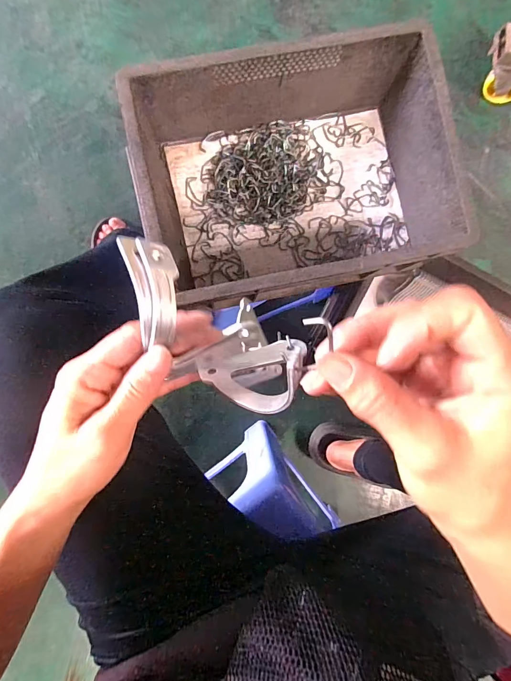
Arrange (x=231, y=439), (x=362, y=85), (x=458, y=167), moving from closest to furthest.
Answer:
1. (x=458, y=167)
2. (x=362, y=85)
3. (x=231, y=439)

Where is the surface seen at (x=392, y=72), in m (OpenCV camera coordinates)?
(0.168, -0.327, 0.435)

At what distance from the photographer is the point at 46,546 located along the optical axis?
0.21 metres

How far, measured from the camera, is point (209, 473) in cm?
64.1

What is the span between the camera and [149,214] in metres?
0.35

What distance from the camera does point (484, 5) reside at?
754mm

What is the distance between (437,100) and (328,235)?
0.18 m

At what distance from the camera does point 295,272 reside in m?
0.36

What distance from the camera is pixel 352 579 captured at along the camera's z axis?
358 mm

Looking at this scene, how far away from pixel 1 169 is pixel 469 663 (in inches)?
38.20

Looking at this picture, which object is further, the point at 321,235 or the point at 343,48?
the point at 321,235

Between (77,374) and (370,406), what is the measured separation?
0.490ft

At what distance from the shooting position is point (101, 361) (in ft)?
0.64

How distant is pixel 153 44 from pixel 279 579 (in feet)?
3.11

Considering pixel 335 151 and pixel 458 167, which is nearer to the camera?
pixel 458 167

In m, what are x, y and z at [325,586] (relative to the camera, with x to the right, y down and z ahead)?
(0.072, 0.251, 0.364)

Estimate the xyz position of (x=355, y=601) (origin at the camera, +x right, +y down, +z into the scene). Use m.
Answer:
(0.097, 0.255, 0.348)

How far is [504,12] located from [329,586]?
3.652 feet

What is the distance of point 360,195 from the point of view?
48.2cm

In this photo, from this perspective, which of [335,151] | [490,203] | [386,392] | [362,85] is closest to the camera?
[386,392]

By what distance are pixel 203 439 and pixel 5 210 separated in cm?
58.3

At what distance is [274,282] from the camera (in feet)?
1.18

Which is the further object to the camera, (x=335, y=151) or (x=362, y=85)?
(x=335, y=151)
